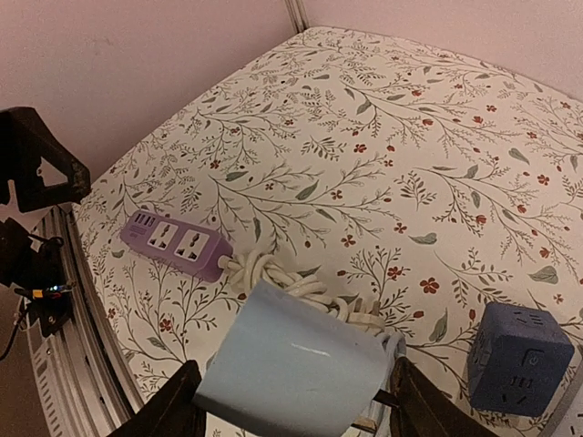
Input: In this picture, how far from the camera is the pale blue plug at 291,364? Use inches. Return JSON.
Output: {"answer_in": 2.7}
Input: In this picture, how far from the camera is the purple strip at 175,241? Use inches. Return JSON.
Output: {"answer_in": 13.0}
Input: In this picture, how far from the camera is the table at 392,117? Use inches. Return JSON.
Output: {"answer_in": 15.9}
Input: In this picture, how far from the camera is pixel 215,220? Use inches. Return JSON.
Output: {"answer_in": 14.8}
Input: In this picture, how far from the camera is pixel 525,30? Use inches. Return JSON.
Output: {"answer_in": 13.2}
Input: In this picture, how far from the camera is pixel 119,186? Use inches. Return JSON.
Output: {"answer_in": 19.3}
